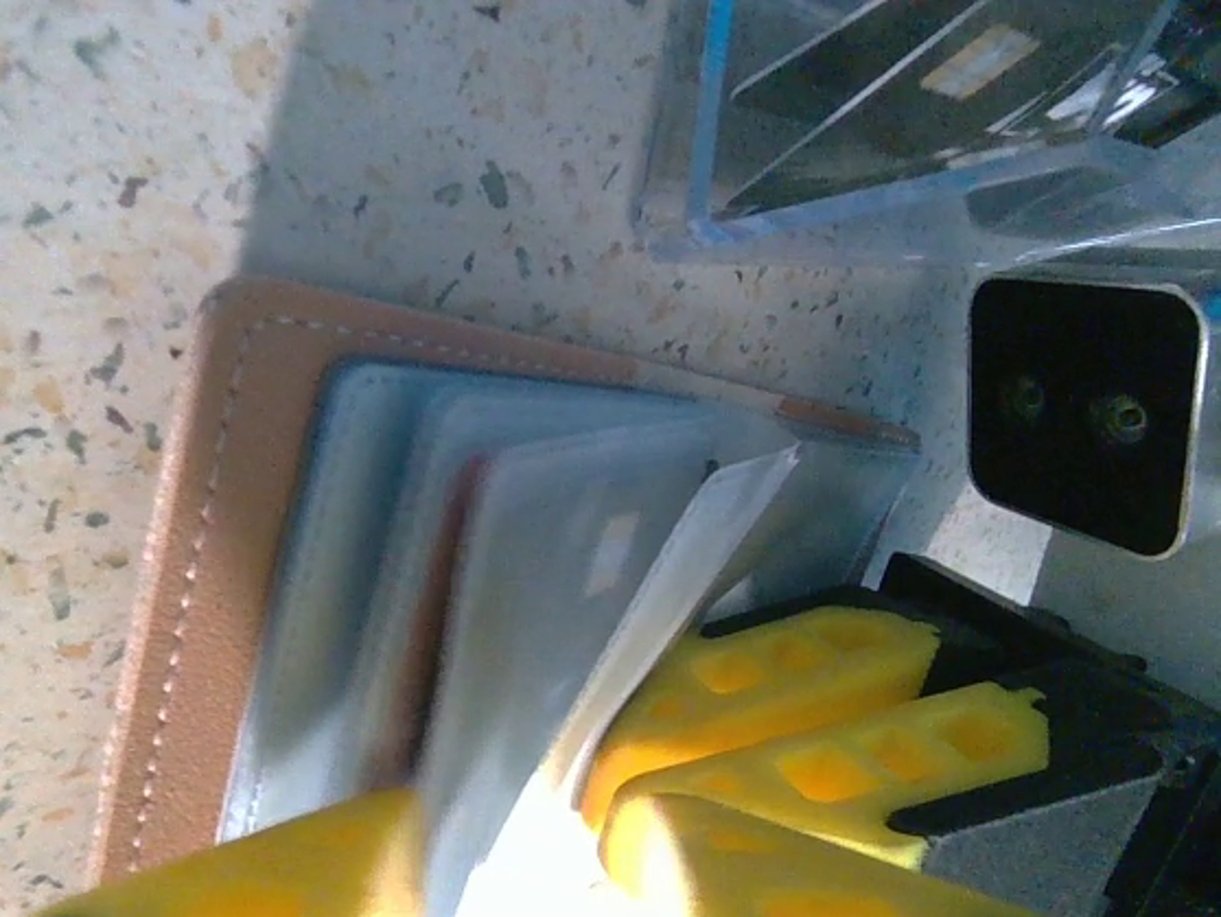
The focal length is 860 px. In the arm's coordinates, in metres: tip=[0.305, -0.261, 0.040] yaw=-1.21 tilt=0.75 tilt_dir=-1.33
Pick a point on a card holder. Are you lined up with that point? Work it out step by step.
Card holder: at (171, 657)
Spot straight below the gripper: (442, 754)
Offset right in the image: about -0.024 m
Offset up in the image: about 0.021 m
Image right, in the arm's axes = (cos(yaw), sin(yaw)) = (cos(-1.21), sin(-1.21)) = (0.353, -0.936)
Image up, in the arm's axes = (-sin(yaw), cos(yaw)) = (0.936, 0.353)
Move = offset right * image right + offset up * image up = -0.024 * (0.353, -0.936) + 0.021 * (0.936, 0.353) = (0.011, 0.030) m
New position = tip + move = (0.305, -0.261) + (0.011, 0.030) = (0.316, -0.231) m
Distance to move = sqrt(0.011^2 + 0.030^2) = 0.032 m
Lined up (within 0.02 m)? 0.032 >= 0.02, so no
